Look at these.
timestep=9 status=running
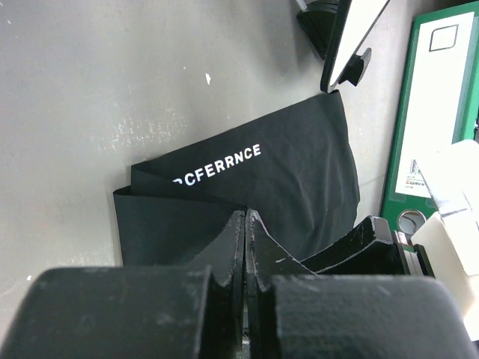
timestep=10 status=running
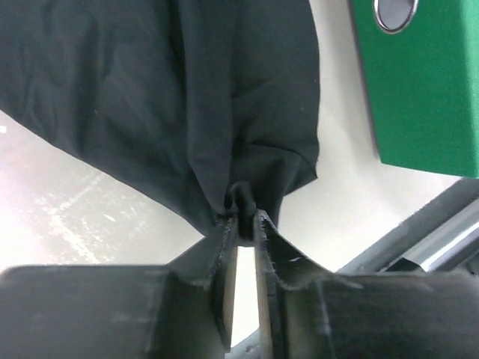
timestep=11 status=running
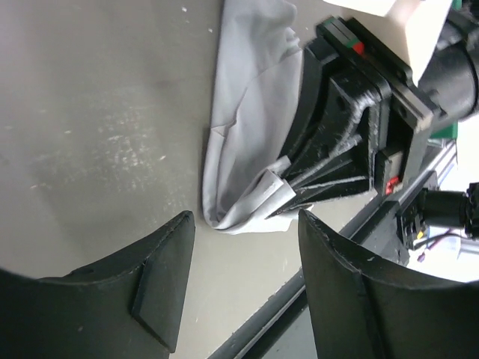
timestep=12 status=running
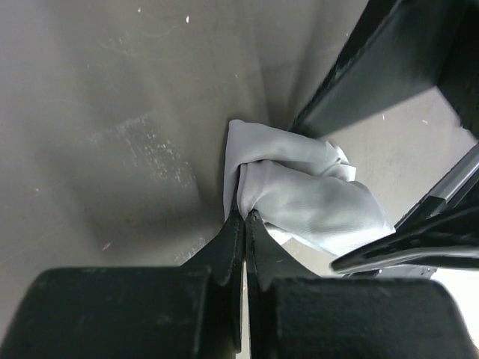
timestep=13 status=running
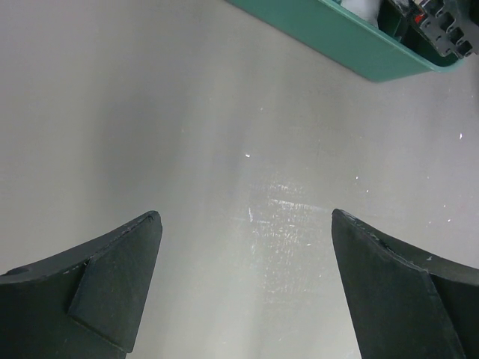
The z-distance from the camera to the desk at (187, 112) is 28 centimetres.
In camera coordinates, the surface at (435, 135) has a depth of 35 centimetres.
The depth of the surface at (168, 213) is 28 centimetres.
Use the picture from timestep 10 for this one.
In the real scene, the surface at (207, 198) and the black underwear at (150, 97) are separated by 6 centimetres, point to point.
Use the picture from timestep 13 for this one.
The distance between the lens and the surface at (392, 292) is 9 centimetres.
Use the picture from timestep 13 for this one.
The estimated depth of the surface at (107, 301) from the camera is 9 centimetres.
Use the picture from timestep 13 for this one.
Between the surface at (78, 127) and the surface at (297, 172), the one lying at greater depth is the surface at (297, 172).
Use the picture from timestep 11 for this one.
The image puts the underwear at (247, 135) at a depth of 22 centimetres.
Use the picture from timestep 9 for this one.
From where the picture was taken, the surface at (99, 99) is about 15 centimetres away.
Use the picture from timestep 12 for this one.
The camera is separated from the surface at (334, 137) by 19 centimetres.
